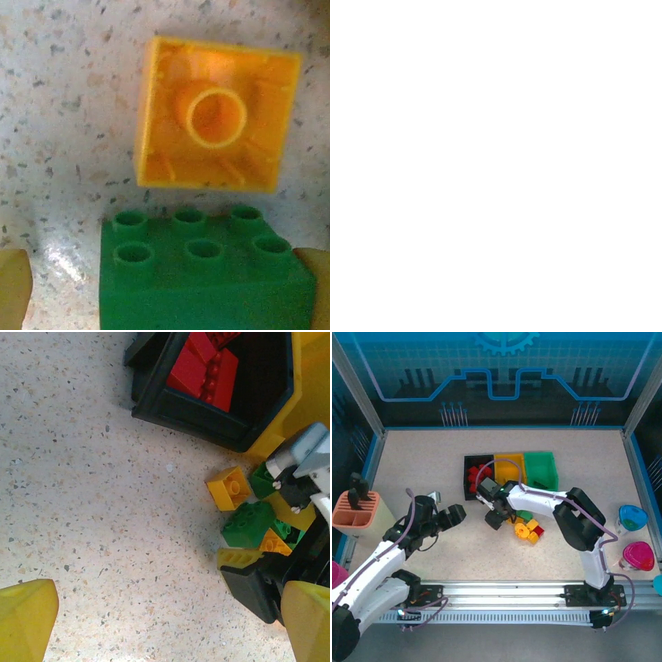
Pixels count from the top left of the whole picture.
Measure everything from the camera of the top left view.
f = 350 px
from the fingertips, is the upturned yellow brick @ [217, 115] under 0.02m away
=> nope
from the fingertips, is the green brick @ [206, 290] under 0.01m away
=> nope
